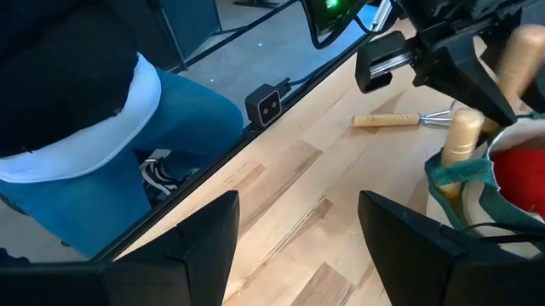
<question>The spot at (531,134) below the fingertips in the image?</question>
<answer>No.</answer>
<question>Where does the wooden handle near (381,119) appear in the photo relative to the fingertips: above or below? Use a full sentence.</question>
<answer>In the photo, the wooden handle near (381,119) is above the fingertips.</answer>
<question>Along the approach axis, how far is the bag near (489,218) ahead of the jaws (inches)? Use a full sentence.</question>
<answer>Depth-wise, along the approach, the bag near (489,218) lies in front of the fingers by 2.2 in.</answer>
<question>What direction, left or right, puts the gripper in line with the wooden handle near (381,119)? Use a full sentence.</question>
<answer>Relative to the gripper, the wooden handle near (381,119) is on the right.</answer>
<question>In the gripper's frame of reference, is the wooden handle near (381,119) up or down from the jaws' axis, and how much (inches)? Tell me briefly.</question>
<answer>The gripper should go 1.5 in down.</answer>
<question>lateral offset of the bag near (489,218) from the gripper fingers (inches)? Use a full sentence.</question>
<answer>The side offset from the fingertips to the bag near (489,218) works out to 5.0 in to the right.</answer>
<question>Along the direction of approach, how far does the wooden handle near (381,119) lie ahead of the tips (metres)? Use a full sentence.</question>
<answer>Measured along the approach axis, the fingertips are short of the wooden handle near (381,119) by 0.294 m.</answer>
